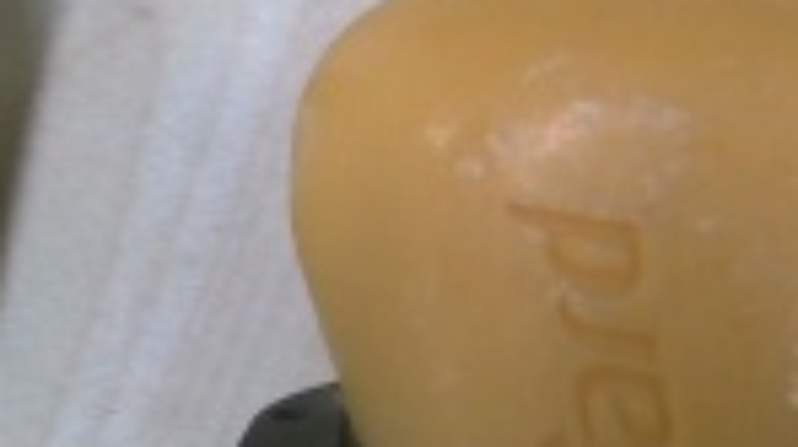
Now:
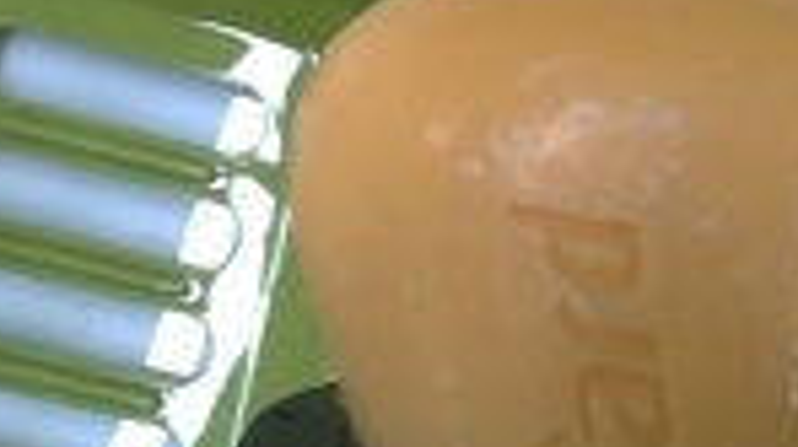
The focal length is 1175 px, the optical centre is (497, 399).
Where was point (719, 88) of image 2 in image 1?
moved
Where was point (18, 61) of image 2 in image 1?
out of view
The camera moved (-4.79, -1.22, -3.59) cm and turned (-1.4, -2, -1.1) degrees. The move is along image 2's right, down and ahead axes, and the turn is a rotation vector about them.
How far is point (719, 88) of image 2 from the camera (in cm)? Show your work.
Same point in image 1: it moved, so can't triangulate
Estimated depth ≈ 7.6 cm
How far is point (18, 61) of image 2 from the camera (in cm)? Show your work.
Same point in image 1: out of view, so can't triangulate
Estimated depth ≈ 17.2 cm
